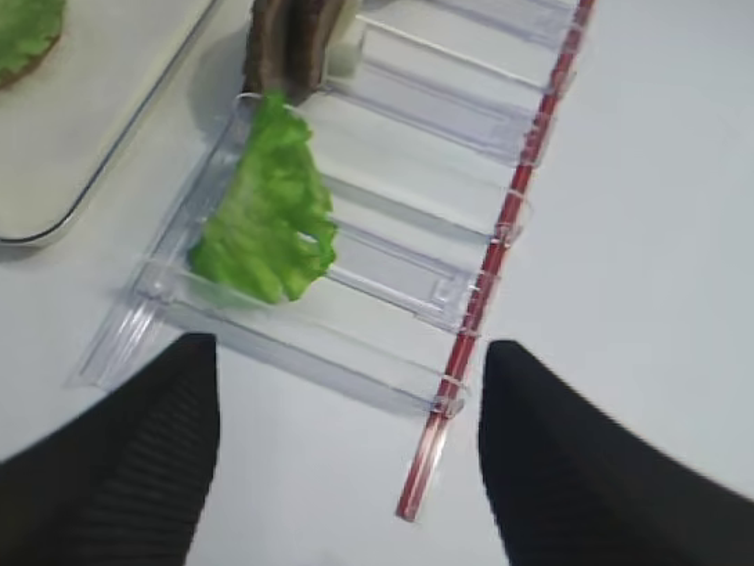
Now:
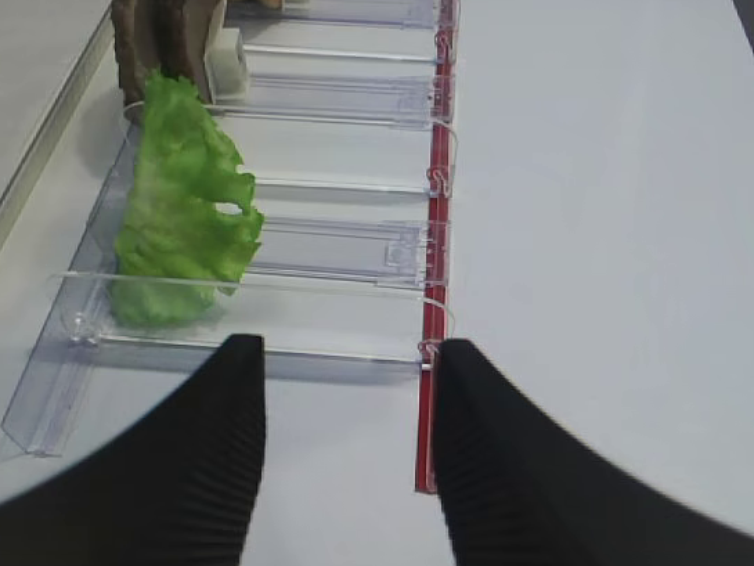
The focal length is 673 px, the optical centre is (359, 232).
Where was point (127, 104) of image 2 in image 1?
[245, 91]
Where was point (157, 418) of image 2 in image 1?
on the gripper
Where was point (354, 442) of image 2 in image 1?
[358, 456]
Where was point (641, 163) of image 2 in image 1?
[700, 268]
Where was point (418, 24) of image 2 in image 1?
[542, 41]
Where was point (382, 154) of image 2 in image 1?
[462, 183]
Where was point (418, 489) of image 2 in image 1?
[397, 514]
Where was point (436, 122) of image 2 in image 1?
[522, 164]
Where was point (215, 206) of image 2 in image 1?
[297, 234]
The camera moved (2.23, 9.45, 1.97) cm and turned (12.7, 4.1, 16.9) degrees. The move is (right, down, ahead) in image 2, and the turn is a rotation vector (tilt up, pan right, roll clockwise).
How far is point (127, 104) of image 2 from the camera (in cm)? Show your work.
Same point in image 1: (245, 91)
Lens distortion: small
Without the rotation = (245, 91) rotated by (-12.7, -4.1, -16.9) degrees = (183, 285)
Shift in y = 285 - 104 = 181 px
Pixels from centre = 285 - 232 = 53 px
Depth = (focal length × move down - pixels from centre × move ahead) / shift = (673 × 9.45 - 53 × 1.97) / 181 = (6359.85 - 104.41) / 181 = 6255.44 / 181 = 34.6 cm
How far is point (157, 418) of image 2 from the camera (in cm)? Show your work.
Same point in image 1: it moves with the camera, so can't triangulate
Estimated depth ≈ 8.7 cm
